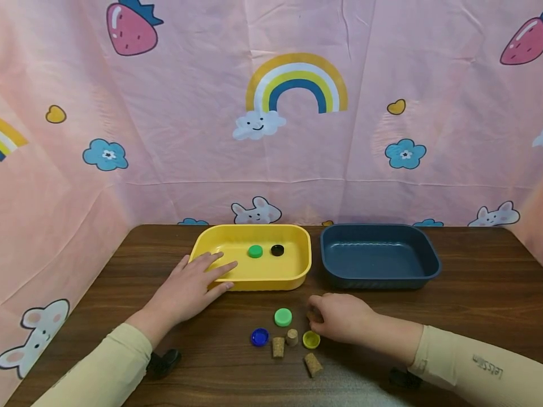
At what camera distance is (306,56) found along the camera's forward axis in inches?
17.44

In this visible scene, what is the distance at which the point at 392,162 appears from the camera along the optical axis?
0.565m

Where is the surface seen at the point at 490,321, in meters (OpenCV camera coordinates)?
(0.416, 0.251, 0.469)

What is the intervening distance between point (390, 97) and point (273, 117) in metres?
0.219

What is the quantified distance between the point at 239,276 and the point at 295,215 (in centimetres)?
22.0

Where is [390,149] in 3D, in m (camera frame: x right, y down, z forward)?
(0.249, -0.127, 0.541)

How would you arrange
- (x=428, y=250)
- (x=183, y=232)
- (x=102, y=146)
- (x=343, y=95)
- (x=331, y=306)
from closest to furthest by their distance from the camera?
(x=331, y=306)
(x=343, y=95)
(x=428, y=250)
(x=102, y=146)
(x=183, y=232)

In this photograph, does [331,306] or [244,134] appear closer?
[331,306]

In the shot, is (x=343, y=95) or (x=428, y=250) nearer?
(x=343, y=95)

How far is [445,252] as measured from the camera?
602 mm

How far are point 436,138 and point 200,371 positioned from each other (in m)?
0.635

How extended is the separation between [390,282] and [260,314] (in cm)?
26.3

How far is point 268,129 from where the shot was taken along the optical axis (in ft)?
1.770

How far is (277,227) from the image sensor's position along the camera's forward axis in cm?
66.2

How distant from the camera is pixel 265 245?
666 mm

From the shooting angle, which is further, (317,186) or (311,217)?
(311,217)

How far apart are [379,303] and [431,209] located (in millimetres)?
306

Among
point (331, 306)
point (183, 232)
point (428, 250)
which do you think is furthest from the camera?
point (183, 232)

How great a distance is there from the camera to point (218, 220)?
0.735 m

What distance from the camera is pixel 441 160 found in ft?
1.785

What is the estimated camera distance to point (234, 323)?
0.521 meters

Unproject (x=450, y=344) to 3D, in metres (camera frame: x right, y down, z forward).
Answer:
(0.229, 0.201, 0.322)

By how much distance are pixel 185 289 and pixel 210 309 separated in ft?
0.329
